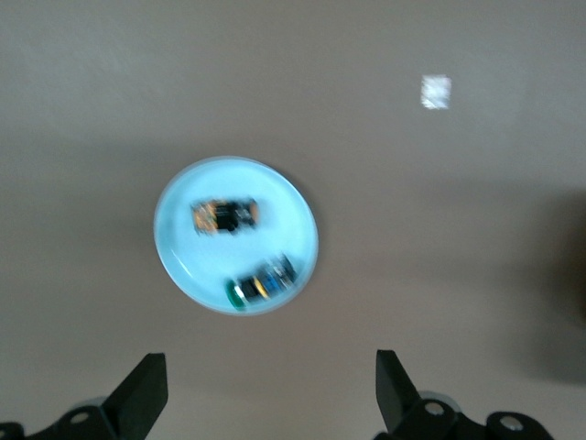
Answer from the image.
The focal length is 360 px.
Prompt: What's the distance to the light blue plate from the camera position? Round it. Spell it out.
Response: Seventeen inches.

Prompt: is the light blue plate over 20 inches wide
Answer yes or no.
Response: No.

